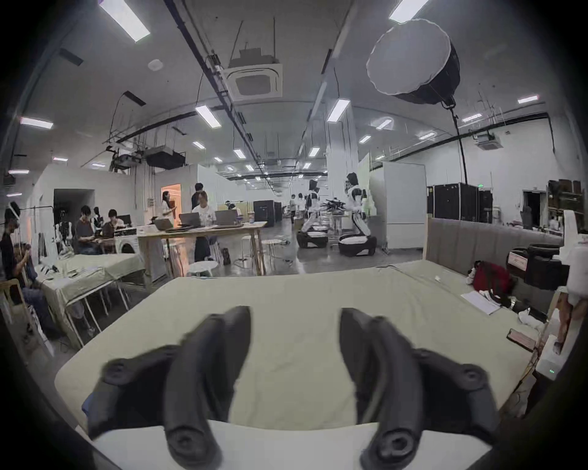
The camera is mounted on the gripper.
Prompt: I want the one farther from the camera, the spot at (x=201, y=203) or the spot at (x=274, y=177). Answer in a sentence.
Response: The spot at (x=274, y=177), it's more distant.

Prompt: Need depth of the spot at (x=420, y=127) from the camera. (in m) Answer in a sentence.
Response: The spot at (x=420, y=127) sits about 5.86 metres away.

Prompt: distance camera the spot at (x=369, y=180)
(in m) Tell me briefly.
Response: About 3.63 metres from the camera.

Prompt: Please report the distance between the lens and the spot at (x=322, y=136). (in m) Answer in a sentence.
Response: The camera is 6.87 metres from the spot at (x=322, y=136).

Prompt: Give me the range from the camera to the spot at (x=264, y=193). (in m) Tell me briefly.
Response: 8.45 metres, roughly.

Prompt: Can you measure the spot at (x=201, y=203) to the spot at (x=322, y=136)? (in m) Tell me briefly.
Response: ~6.44 metres

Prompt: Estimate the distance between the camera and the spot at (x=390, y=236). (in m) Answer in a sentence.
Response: That's 3.07 metres.

